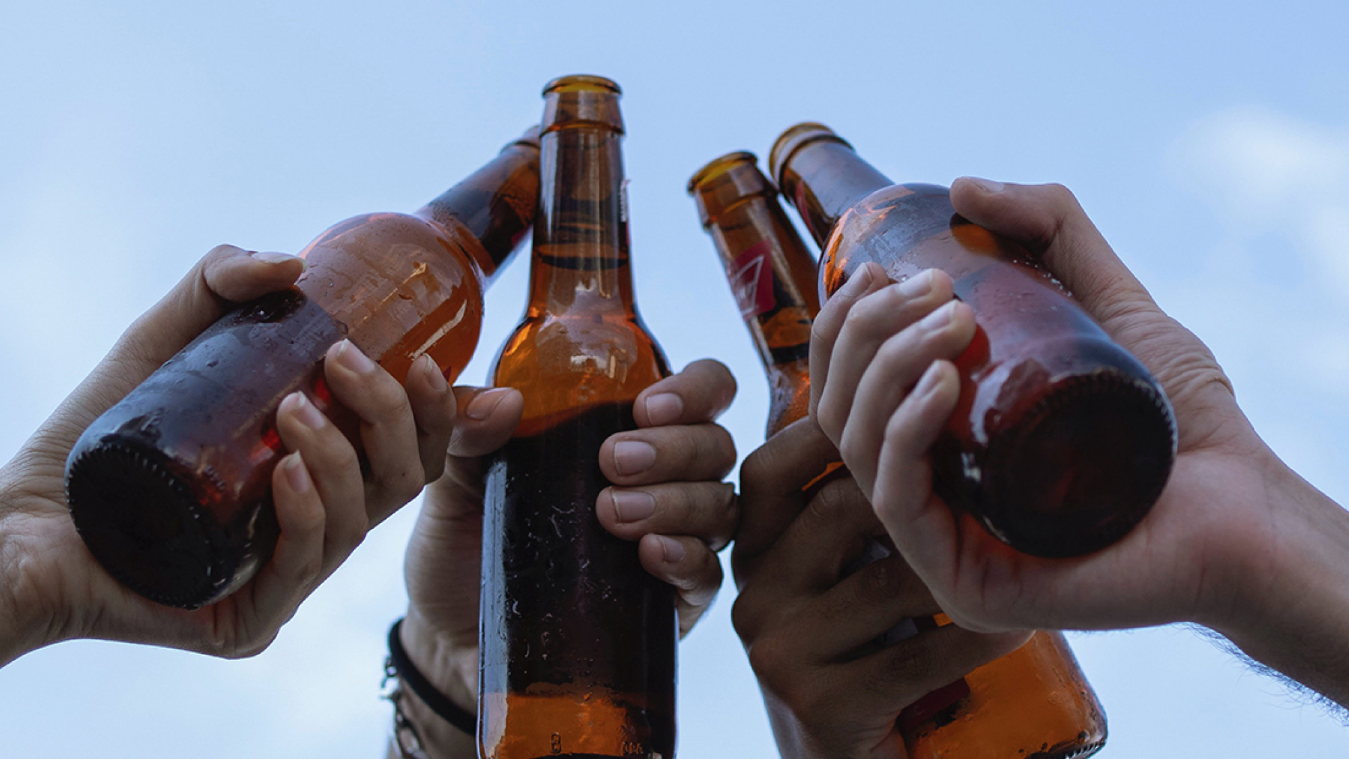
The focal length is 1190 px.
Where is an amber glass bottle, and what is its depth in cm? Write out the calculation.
Location: (264, 351)
Endpoints: (94, 554), (535, 153)
Size in pixels = sqrt((535 - 94)^2 + (554 - 153)^2) = 596 px
Physical size: about 18.0 cm
Distance from the camera = focal length * physical size / size in pixels = 1190 * 18.0 / 596 = 35.9 cm
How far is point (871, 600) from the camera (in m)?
0.453
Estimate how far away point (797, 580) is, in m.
0.485
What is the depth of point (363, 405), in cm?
37.8
